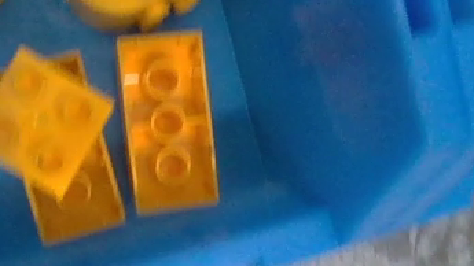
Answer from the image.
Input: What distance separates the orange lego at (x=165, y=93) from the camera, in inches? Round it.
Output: 8in
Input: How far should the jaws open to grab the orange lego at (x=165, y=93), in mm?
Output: 32mm
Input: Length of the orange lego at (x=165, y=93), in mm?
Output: 65mm
